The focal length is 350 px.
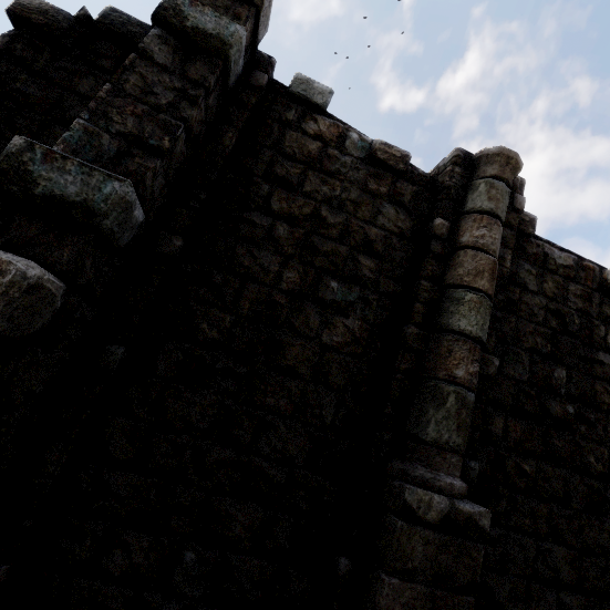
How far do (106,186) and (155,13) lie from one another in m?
2.21

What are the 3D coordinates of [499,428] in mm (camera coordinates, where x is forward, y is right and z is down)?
(4898, 2639, 1674)

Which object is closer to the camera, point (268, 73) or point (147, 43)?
point (147, 43)

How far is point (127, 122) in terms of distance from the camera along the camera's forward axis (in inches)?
125

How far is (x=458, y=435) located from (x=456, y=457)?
9.2 inches

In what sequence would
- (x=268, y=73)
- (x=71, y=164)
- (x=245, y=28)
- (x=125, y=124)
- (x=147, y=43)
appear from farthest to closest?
1. (x=268, y=73)
2. (x=245, y=28)
3. (x=147, y=43)
4. (x=125, y=124)
5. (x=71, y=164)

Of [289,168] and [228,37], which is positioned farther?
[289,168]

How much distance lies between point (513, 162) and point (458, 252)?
1729mm

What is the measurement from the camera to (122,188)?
2.65 m

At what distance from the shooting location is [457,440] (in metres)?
4.01

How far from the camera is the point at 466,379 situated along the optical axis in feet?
13.7

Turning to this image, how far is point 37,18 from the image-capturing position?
425 centimetres

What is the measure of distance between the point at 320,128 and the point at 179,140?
245 cm

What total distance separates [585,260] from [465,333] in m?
3.35

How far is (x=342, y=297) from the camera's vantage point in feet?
15.4

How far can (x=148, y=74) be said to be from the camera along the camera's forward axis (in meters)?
3.38

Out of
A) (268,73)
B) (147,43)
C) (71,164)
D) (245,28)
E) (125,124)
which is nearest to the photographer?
(71,164)

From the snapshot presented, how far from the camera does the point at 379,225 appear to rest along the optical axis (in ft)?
16.7

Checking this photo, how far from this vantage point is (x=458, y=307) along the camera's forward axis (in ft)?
14.7

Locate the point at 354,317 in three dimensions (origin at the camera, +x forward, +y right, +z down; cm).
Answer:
(469, 66, 16)

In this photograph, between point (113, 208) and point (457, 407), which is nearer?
point (113, 208)

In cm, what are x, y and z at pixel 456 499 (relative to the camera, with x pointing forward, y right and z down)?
(370, 155, 198)

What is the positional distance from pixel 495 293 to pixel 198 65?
15.3 ft
